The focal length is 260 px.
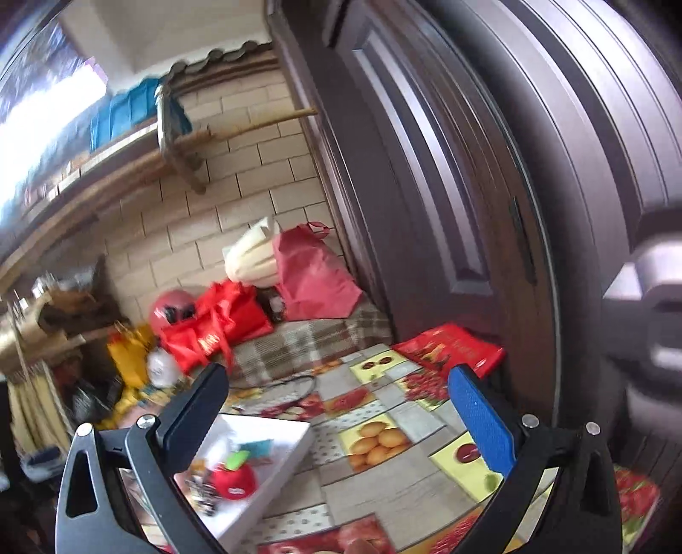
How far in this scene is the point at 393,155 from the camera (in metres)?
0.840

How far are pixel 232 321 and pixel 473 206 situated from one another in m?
0.776

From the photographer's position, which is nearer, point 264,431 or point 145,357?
point 264,431

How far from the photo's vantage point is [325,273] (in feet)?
2.786

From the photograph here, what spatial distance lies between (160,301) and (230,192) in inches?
23.23

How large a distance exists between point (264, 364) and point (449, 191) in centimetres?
78.1

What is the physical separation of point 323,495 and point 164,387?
873mm

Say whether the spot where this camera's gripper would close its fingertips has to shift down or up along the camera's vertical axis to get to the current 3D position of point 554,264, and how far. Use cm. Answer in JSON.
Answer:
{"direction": "up", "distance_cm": 7.1}

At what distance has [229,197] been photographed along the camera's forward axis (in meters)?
1.110

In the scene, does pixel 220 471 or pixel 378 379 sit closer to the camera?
pixel 220 471

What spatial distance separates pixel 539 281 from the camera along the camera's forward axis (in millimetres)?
315

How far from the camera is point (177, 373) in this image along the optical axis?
0.855m

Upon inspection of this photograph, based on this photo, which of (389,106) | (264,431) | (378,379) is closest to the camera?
(264,431)

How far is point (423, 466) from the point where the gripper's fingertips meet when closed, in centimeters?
27.4

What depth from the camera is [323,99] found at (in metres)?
0.818

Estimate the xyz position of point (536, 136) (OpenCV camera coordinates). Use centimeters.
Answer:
(33.9, -25.8, 29.4)

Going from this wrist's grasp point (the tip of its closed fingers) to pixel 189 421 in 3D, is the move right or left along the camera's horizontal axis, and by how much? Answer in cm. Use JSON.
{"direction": "left", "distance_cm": 5.3}

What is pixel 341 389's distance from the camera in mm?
578

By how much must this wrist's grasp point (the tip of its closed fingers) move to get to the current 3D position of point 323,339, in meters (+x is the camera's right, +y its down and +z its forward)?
(-0.049, 0.130, 0.706)

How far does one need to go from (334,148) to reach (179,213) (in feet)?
2.582

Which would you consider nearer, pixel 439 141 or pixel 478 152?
pixel 478 152

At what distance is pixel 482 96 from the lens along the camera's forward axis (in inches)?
11.03

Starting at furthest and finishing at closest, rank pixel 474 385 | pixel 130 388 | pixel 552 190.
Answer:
pixel 130 388 > pixel 552 190 > pixel 474 385

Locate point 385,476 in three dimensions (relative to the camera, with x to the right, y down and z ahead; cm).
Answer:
(6.4, 25.4, 28.3)

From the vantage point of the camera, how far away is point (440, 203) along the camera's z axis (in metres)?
0.701

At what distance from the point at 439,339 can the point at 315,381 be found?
41.8 centimetres

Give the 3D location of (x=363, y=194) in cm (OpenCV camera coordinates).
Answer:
(8.4, -31.6, 85.3)
